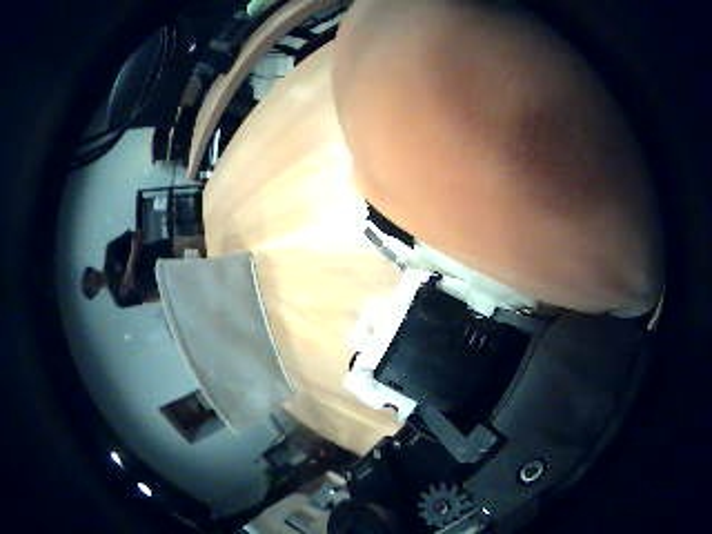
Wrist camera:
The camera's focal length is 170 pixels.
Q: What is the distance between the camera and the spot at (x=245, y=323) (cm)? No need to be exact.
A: about 24 cm
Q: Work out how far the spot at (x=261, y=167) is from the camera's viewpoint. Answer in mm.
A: about 212 mm
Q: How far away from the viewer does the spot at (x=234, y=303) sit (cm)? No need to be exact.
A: about 23 cm
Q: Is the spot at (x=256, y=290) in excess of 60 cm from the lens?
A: no
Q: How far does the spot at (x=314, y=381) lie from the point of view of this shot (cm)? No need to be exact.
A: about 24 cm
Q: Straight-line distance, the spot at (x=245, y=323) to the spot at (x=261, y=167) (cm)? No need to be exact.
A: about 25 cm
